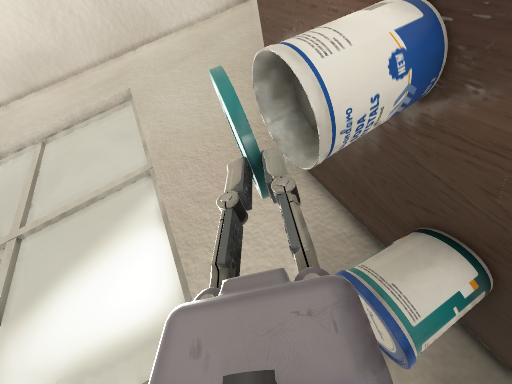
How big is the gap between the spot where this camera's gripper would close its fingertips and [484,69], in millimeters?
179

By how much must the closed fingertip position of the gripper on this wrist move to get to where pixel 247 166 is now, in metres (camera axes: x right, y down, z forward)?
(-0.006, -0.007, 0.004)

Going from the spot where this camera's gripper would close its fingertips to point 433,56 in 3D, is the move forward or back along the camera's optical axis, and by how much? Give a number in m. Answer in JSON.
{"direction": "forward", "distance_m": 0.031}

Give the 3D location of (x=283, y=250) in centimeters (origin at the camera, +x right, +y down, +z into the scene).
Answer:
(5.4, 11.5, 42.4)

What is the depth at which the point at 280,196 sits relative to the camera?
9.8 centimetres

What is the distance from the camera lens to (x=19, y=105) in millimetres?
1270

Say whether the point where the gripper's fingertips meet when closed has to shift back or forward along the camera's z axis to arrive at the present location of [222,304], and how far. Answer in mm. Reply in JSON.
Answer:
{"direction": "back", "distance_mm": 71}

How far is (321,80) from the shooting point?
13.8 centimetres

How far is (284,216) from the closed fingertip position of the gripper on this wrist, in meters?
0.05

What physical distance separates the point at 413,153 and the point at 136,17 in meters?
1.79

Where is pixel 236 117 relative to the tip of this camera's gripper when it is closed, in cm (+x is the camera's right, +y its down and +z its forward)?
(-1.3, -3.5, -0.1)

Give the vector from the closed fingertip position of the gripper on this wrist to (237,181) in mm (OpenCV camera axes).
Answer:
(-11, 3, -12)

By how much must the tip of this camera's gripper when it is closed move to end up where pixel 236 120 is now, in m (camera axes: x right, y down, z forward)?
(-0.013, -0.033, -0.001)

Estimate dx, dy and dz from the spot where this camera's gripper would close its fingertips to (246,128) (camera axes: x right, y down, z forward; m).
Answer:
(-0.007, -0.029, 0.000)

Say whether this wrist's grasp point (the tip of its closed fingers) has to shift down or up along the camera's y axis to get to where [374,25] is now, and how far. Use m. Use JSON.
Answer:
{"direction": "up", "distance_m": 0.107}

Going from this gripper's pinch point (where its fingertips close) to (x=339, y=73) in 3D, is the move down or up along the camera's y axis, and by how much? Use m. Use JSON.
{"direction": "up", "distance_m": 0.068}

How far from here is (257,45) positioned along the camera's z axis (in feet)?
3.43

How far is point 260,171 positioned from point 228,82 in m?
0.06

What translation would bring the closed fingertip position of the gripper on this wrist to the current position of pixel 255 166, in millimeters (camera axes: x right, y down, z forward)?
(-1, -7, 9)
